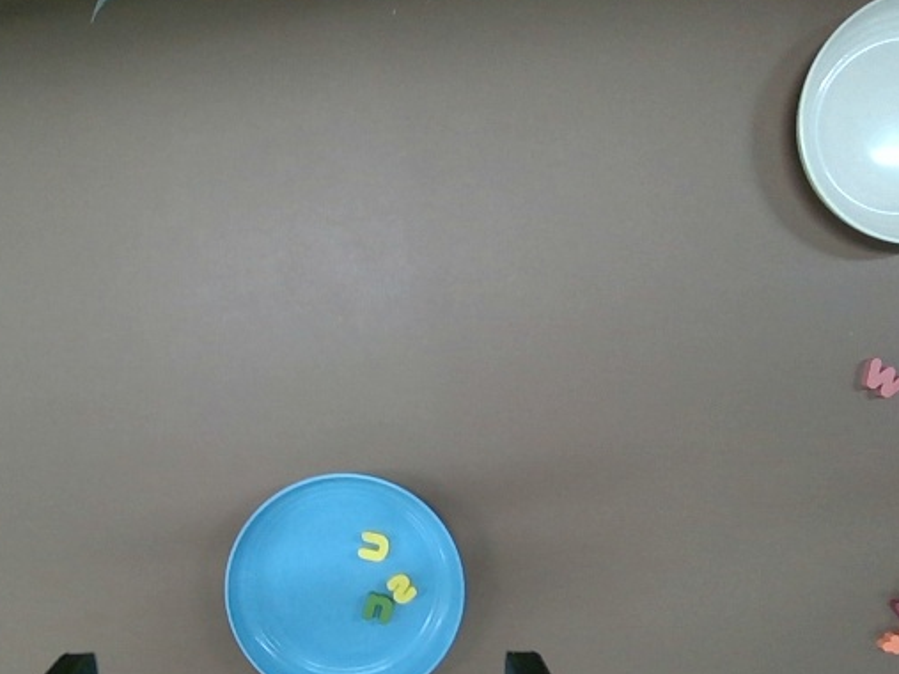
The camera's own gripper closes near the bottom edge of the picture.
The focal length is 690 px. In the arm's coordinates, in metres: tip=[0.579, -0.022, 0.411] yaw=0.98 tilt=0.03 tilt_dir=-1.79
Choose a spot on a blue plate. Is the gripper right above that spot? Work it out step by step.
Blue plate: at (300, 584)
Spot straight below the gripper: (349, 431)
Error right in the picture ~ -0.045 m
Error up in the picture ~ -0.129 m
Picture right, in the arm's axes = (cos(yaw), sin(yaw)) = (cos(0.98), sin(0.98)) = (0.557, 0.830)
Picture up, in the arm's axes = (-sin(yaw), cos(yaw)) = (-0.830, 0.557)
Move = error right * picture right + error up * picture up = -0.045 * (0.557, 0.830) + (-0.129) * (-0.830, 0.557) = (0.082, -0.109) m
Target = tip + move = (0.579, -0.022) + (0.082, -0.109) = (0.661, -0.131) m
Distance to move = sqrt(0.082**2 + (-0.109)**2) = 0.136 m
Lined up (within 0.02 m)? 0.136 >= 0.02, so no
